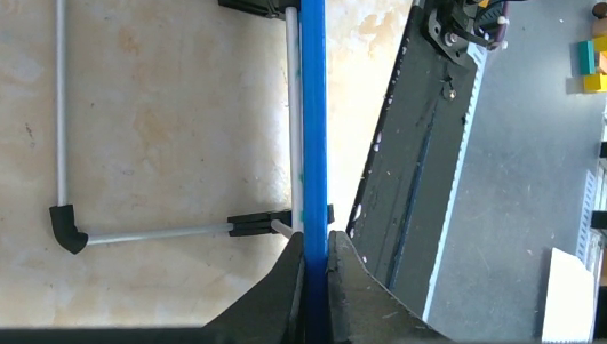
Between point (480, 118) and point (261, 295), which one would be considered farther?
point (480, 118)

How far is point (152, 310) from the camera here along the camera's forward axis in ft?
0.927

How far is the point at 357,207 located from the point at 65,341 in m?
0.373

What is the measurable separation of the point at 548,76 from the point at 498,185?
0.211 metres

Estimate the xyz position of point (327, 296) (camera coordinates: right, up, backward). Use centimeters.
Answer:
(0.5, -2.4, -9.6)

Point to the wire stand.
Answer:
(61,100)

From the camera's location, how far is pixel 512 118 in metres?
0.587

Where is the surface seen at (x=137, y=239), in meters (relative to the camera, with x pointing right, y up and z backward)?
(-0.092, -0.037, -0.277)

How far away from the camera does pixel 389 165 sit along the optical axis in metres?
0.429

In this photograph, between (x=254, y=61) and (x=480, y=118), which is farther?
(x=480, y=118)

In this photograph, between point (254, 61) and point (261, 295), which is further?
point (254, 61)

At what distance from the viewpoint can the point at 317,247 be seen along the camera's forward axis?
118 mm

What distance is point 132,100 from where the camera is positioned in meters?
0.279

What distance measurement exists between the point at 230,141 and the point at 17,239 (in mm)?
133

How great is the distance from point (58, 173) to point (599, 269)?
812mm

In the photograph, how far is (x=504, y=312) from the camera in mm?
559

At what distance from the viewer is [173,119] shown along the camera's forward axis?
0.295 metres

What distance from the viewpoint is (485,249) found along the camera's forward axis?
0.532m
